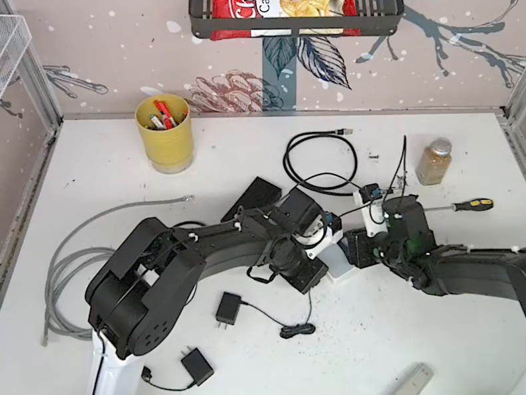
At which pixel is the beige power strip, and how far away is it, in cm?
(408, 392), 78.0 cm
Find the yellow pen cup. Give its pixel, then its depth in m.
(166, 122), 1.064 m
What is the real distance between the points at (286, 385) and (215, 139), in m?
0.572
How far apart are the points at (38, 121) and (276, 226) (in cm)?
79.9
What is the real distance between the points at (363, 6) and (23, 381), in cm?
93.0
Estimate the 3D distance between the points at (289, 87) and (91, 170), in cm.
52.0
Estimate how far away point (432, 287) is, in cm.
71.4
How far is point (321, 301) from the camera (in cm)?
91.6
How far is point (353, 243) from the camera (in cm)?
87.1
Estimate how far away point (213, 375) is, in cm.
83.2
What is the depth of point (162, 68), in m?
1.177
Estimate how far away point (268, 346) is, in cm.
86.6
